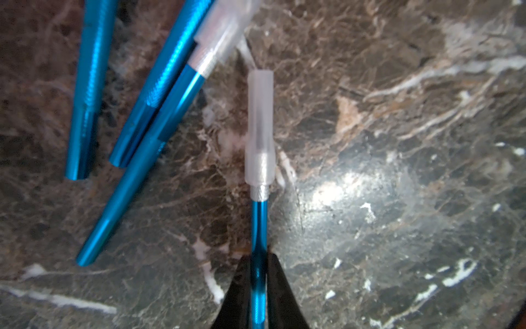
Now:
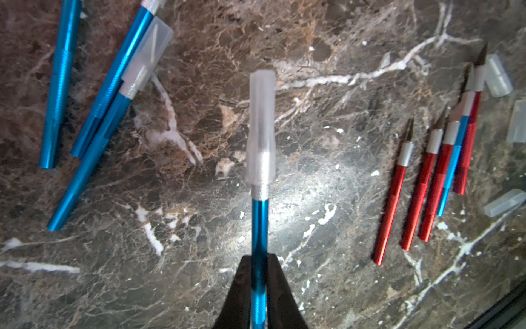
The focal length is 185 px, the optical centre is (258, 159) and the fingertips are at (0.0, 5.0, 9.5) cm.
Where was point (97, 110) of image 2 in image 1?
[151, 94]
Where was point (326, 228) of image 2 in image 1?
[452, 292]
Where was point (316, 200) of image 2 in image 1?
[449, 252]
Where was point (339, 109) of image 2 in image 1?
out of view
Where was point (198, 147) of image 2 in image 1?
[292, 162]
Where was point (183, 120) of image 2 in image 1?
[276, 117]
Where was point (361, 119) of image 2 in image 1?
out of view
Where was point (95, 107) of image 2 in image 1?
[148, 88]
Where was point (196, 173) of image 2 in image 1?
[283, 200]
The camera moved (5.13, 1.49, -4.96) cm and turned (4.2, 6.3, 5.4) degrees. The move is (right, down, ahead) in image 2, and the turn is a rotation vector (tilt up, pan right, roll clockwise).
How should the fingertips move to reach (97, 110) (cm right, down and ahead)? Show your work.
Match in image 1: (151, 94)
Lens distortion: small
Without the rotation = (151, 94) rotated by (-4.2, -6.3, -5.4) degrees = (119, 116)
Parallax in x = 119 - 97 = 22 px
Pixels from centre = 119 - 258 = -139 px
Depth = (focal length * move right - pixels from centre * move ahead) / parallax = (185 * 5.13 - (-139) * (-4.96)) / 22 = (949.05 - 689.44) / 22 = 259.61 / 22 = 11.8 cm
Right of the camera ≈ -10.3 cm
Down from the camera ≈ -2.9 cm
From the fingertips = (right, down, depth) - fingertips = (-10.3, -2.9, 11.8) - (0.0, 5.0, 9.5) = (-10.3, -7.9, 2.3) cm
If I closed now, would that point be between the fingertips? no
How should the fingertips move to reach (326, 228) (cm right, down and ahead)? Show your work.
Match in image 1: (452, 292)
Lens distortion: small
Without the rotation = (452, 292) rotated by (-4.2, -6.3, -5.4) degrees = (433, 281)
Parallax in x = 433 - 326 = 107 px
Pixels from centre = 433 - 258 = 175 px
Depth = (focal length * move right - pixels from centre * move ahead) / parallax = (185 * 5.13 - 175 * (-4.96)) / 107 = (949.05 - (-868)) / 107 = 1817.05 / 107 = 17.0 cm
Right of the camera ≈ 6.3 cm
Down from the camera ≈ 5.9 cm
From the fingertips = (right, down, depth) - fingertips = (6.3, 5.9, 17.0) - (0.0, 5.0, 9.5) = (6.3, 0.9, 7.5) cm
If I closed now, would that point be between the fingertips? no
